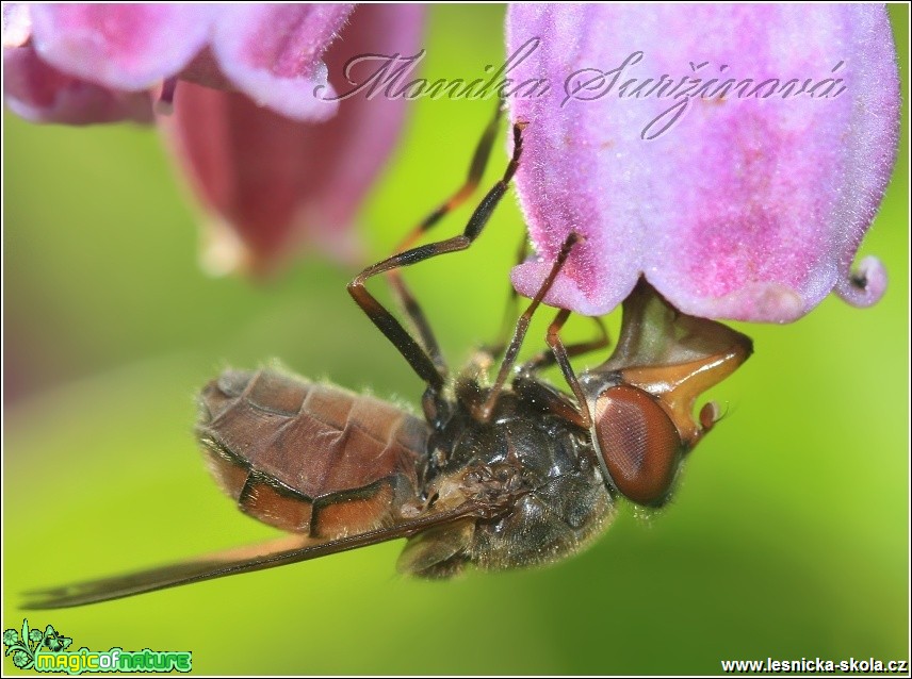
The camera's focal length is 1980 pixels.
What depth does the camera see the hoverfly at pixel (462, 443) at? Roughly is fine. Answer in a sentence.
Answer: The image puts the hoverfly at pixel (462, 443) at a depth of 4 centimeters.
